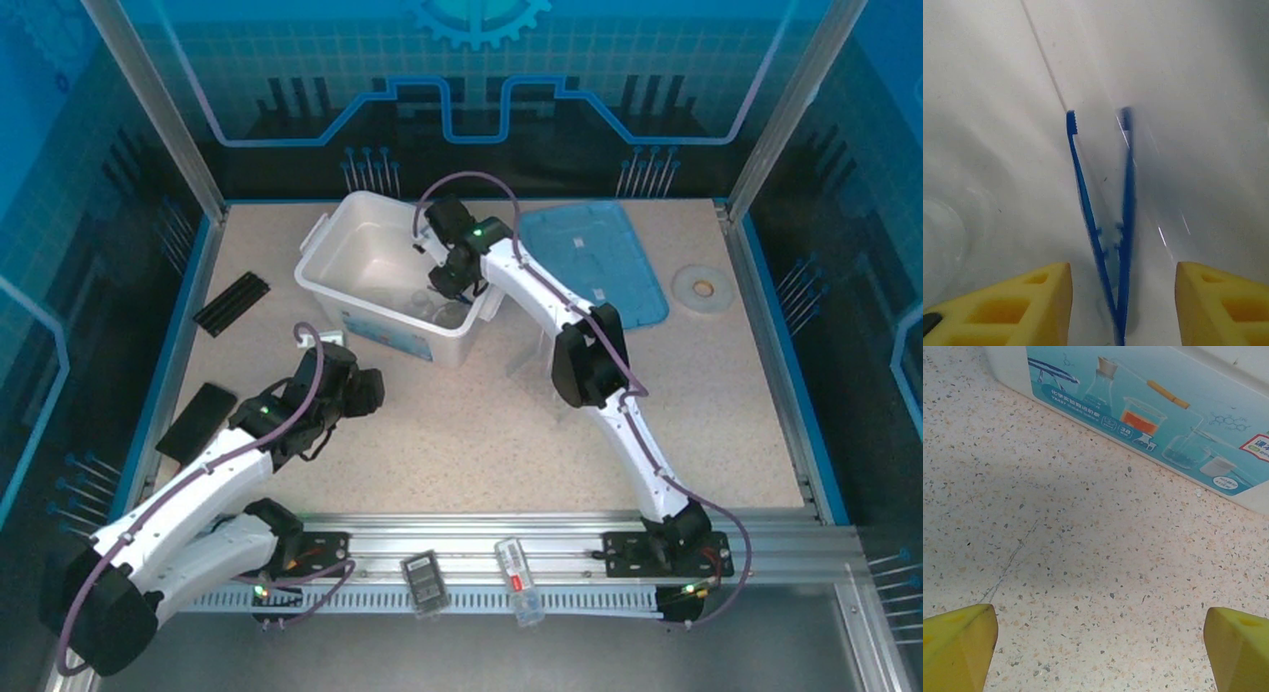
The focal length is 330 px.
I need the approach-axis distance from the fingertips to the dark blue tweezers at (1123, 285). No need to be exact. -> Around 4 centimetres to go.
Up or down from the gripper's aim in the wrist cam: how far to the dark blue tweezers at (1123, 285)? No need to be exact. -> Target offset 5 centimetres down.
